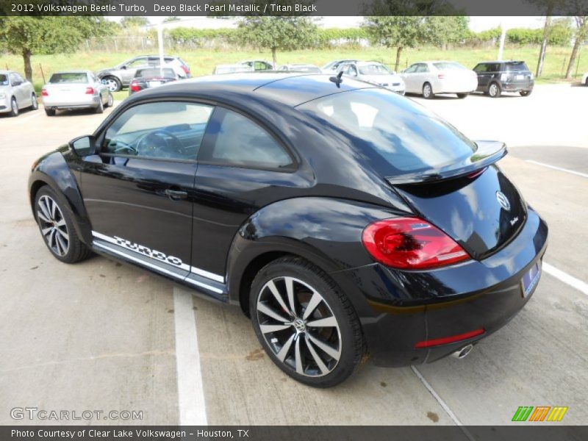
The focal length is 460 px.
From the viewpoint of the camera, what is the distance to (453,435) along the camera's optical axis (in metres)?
2.23

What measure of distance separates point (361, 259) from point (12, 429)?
1964mm

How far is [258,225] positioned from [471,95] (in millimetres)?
21045

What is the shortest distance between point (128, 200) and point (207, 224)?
0.80 m

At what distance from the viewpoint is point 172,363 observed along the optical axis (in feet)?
9.29

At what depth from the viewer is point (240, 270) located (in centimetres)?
264

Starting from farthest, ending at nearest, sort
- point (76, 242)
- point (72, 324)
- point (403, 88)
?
point (403, 88)
point (76, 242)
point (72, 324)

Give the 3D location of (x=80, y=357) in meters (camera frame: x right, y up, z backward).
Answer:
(-1.33, -0.85, -2.87)

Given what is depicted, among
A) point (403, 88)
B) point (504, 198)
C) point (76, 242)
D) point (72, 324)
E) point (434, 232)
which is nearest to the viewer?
point (434, 232)

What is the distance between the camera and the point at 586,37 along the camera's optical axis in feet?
90.5

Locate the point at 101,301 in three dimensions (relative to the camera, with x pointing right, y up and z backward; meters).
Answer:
(-1.47, -0.62, -3.52)

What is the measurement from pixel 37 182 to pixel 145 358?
222cm

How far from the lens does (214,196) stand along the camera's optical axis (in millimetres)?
2709

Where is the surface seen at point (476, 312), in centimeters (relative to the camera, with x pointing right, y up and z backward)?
(86, -43, -216)

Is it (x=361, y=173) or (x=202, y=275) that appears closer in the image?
(x=361, y=173)

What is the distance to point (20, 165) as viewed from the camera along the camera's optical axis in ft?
27.1

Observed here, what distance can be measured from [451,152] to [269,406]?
1781mm

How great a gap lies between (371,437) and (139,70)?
20.1 m

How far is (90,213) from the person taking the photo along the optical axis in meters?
3.66

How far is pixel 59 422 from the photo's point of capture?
2.39 m

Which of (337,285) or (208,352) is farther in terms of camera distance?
(208,352)

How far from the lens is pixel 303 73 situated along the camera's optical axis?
3320 millimetres
